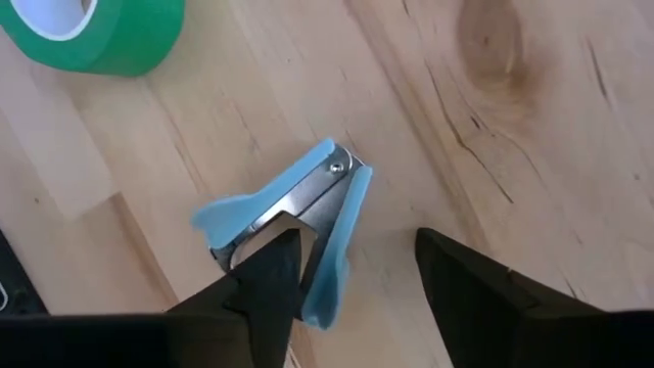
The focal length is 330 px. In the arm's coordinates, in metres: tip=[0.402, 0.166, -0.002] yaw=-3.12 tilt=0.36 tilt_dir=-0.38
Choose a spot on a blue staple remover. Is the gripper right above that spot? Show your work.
Blue staple remover: pixel (317, 192)
Going straight down, the gripper lands at: (367, 236)
Gap right in the image ≈ -0.013 m
Gap up in the image ≈ 0.017 m
Image right, in the arm's axes = (cos(yaw), sin(yaw)) = (cos(-3.12), sin(-3.12)) = (-1.000, -0.022)
Image up, in the arm's axes = (-sin(yaw), cos(yaw)) = (0.022, -1.000)
Move = gap right · image right + gap up · image up = -0.013 · (-1.000, -0.022) + 0.017 · (0.022, -1.000) = (0.013, -0.017) m
Target = tip + move = (0.402, 0.166) + (0.013, -0.017) = (0.415, 0.149) m
Distance to move = √(0.013² + (-0.017)²) = 0.021 m
Lined up (within 0.02 m)? 0.021 ≥ 0.02, so no
